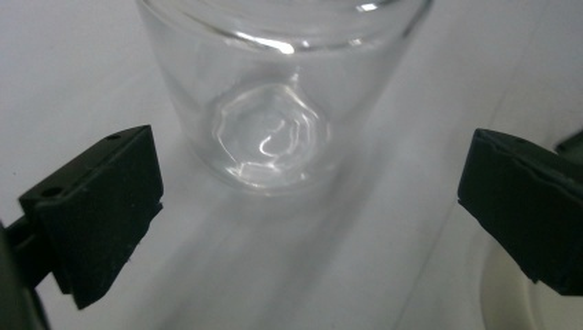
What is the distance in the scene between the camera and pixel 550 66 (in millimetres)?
217

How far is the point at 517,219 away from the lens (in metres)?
0.067

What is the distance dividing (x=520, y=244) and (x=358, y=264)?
7.4 centimetres

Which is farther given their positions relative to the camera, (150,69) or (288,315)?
(150,69)

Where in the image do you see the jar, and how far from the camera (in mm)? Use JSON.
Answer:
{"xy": [275, 103], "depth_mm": 170}

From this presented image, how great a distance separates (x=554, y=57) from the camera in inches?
8.77

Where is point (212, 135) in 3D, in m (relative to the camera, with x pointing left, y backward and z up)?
(0.041, -0.155, 0.016)

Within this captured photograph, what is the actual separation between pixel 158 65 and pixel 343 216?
0.443ft

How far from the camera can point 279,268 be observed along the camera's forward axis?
5.07 inches

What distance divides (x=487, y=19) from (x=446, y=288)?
21.6 centimetres

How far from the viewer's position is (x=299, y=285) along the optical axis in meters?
0.127

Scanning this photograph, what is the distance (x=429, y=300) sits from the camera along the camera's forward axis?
0.130 metres

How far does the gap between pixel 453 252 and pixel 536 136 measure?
4.04 inches

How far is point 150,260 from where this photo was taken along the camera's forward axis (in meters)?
0.124

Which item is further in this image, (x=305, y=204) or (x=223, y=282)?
(x=305, y=204)

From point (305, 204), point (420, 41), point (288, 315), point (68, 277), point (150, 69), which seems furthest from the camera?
point (420, 41)

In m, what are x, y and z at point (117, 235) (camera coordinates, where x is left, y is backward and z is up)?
(0.040, -0.069, -0.016)

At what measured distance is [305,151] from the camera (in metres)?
0.158
